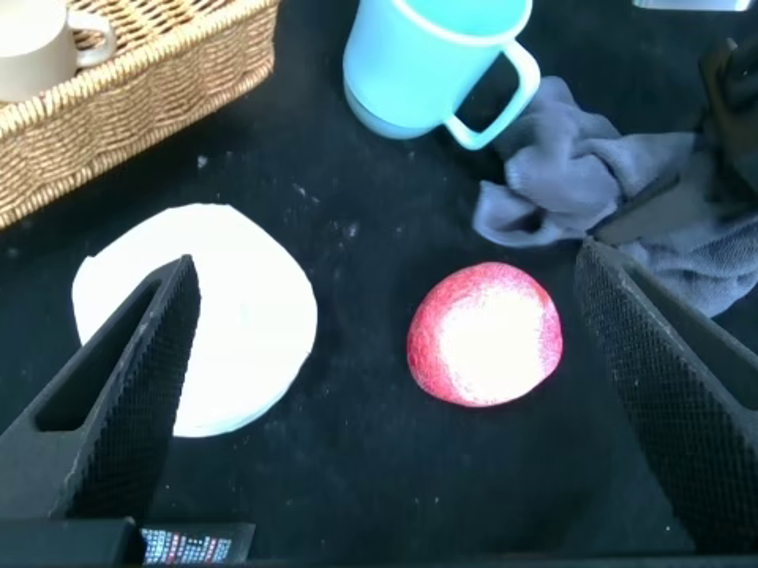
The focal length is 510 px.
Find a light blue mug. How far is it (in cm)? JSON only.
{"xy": [427, 44], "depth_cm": 22.9}
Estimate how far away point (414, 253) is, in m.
0.289
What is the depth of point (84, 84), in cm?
20.5
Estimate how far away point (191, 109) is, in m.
0.271
